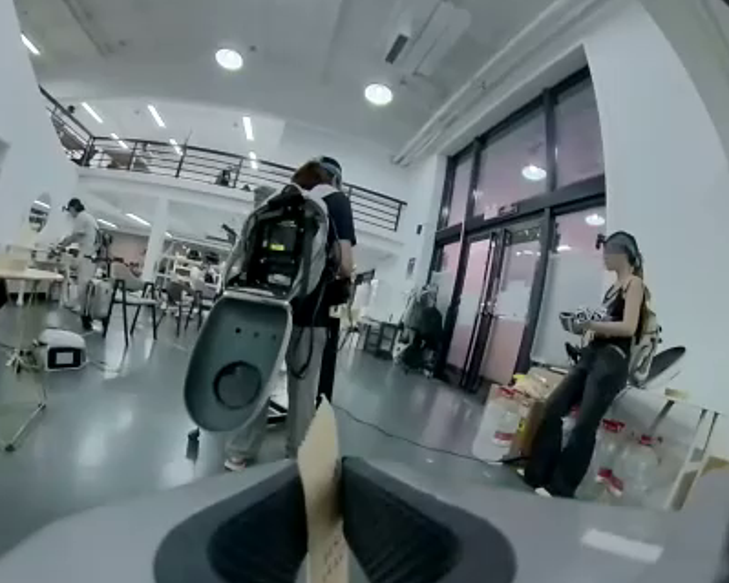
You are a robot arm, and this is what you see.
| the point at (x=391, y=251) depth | 627 cm |
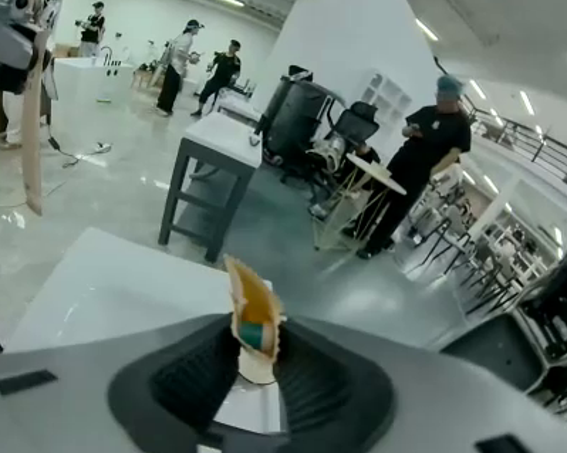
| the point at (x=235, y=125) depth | 129 cm |
